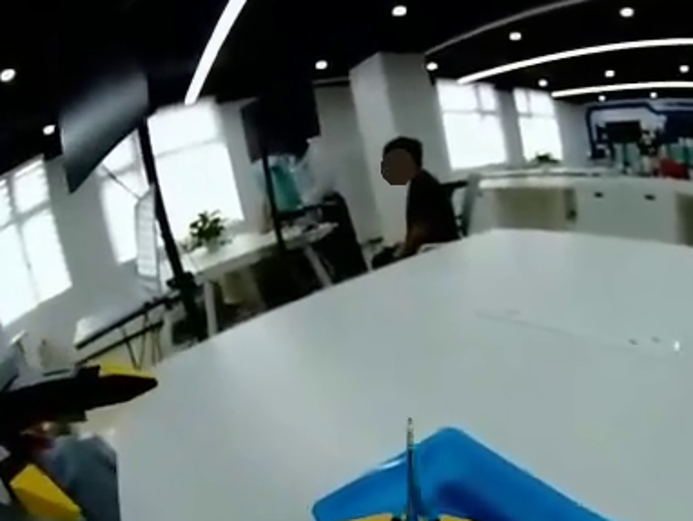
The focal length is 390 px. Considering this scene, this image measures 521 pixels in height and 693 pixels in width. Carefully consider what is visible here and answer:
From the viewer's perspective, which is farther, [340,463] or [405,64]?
[405,64]

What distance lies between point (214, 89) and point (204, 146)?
2.401 feet

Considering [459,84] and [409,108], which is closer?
[409,108]

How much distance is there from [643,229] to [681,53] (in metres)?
3.545

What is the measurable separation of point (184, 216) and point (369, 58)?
260.5 centimetres

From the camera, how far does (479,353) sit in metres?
0.452

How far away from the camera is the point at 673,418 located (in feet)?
0.753

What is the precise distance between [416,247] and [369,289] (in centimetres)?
122.3

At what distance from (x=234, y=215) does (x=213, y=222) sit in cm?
119.4

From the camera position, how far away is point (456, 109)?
5.092 metres

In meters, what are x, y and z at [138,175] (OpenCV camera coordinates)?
(-2.280, -1.007, 3.696)

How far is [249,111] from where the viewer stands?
1926 mm

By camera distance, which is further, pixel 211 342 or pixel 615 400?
pixel 211 342

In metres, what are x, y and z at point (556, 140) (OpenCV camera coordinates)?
(3.484, -2.242, 5.735)

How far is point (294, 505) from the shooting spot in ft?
0.902

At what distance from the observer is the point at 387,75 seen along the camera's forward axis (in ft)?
12.253

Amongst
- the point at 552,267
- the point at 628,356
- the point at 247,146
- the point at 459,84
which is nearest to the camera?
the point at 628,356

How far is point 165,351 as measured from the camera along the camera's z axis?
207.3cm

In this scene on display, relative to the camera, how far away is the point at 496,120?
5.475m

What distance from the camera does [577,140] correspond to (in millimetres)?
5586

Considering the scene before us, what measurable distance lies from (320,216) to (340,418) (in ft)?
7.513

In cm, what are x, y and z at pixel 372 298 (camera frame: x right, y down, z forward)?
(5.2, 7.6, 76.2)

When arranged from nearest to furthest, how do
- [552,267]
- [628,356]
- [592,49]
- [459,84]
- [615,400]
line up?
[615,400], [628,356], [552,267], [592,49], [459,84]
